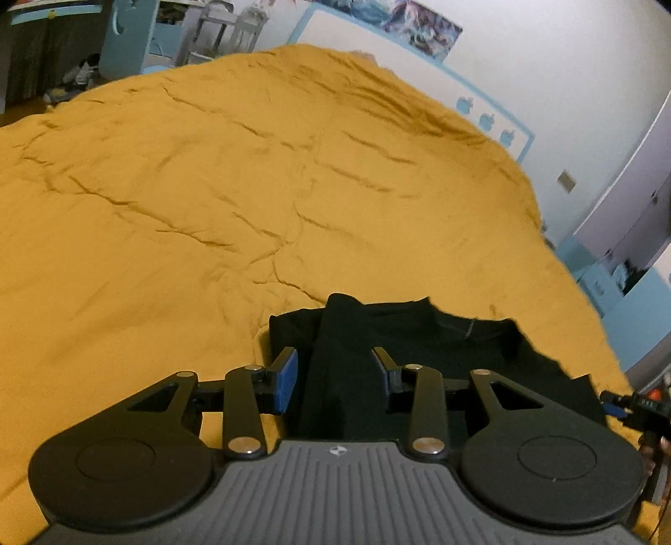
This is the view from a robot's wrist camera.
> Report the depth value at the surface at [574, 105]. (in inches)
55.2 inches
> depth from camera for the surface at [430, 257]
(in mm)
482 millimetres
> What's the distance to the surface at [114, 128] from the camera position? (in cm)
29.5 centimetres
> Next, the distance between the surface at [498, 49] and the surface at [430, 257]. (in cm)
178.3 centimetres
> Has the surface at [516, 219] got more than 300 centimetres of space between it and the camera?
No
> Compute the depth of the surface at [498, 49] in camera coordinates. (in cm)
131.2 centimetres
